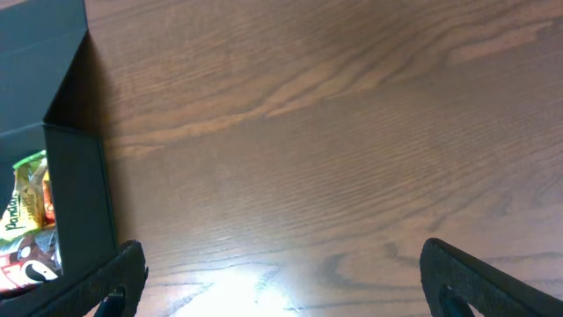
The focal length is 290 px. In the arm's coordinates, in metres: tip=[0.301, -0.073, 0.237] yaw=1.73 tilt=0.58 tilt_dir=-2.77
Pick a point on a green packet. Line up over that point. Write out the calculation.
Green packet: pixel (22, 217)
Where the gripper would land: (308, 215)
Offset right in the image ≈ -0.324 m
Offset up in the image ≈ -0.005 m
Image right, in the arm's axes = (cos(yaw), sin(yaw)) = (cos(1.73), sin(1.73)) = (-0.159, 0.987)
Image up, in the arm's axes = (-sin(yaw), cos(yaw)) = (-0.987, -0.159)
Move = offset right · image right + offset up · image up = -0.324 · (-0.159, 0.987) + (-0.005) · (-0.987, -0.159) = (0.056, -0.319) m
Goal = tip + move = (0.301, -0.073) + (0.056, -0.319) = (0.357, -0.392) m
Distance to move = √(0.056² + (-0.319)²) = 0.324 m
Lined up before moving (within 0.02 m)? 0.324 ≥ 0.02, so no
